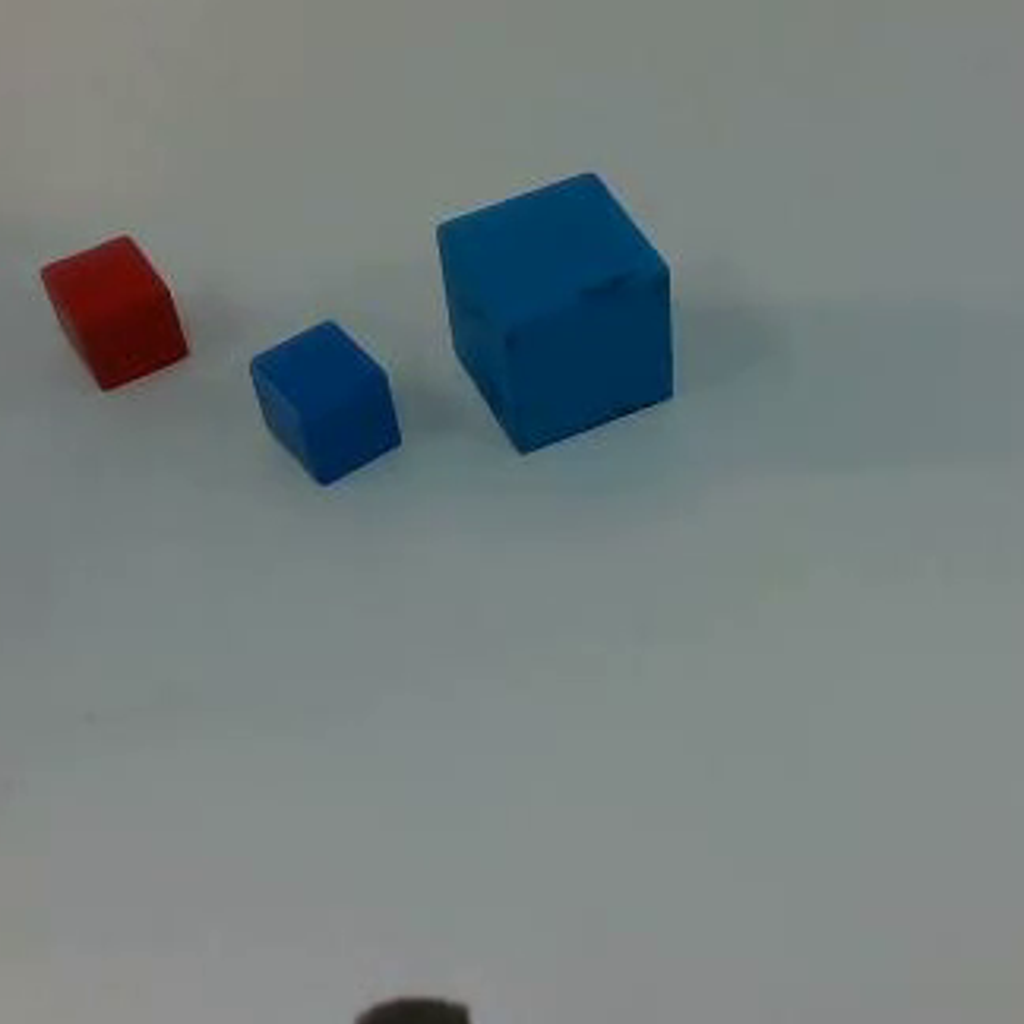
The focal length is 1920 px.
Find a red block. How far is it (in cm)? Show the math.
Position in the image: (118, 311)
Edge pixels: (87, 251), (150, 375)
Size in pixels = sqrt((150 - 87)**2 + (375 - 251)**2) = 139 px
Actual size ~ 4.0 cm
Distance = focal length * actual size / size in pixels = 1920 * 4.0 / 139 = 55.3 cm
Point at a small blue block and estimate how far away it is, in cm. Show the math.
Position in the image: (327, 399)
Edge pixels: (294, 335), (359, 465)
Size in pixels = sqrt((359 - 294)**2 + (465 - 335)**2) = 145 px
Actual size ~ 4.0 cm
Distance = focal length * actual size / size in pixels = 1920 * 4.0 / 145 = 53.0 cm
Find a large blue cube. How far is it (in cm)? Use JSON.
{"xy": [557, 311], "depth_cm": 51.3}
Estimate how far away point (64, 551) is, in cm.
53.3
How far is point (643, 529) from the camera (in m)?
0.53
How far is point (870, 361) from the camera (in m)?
0.56
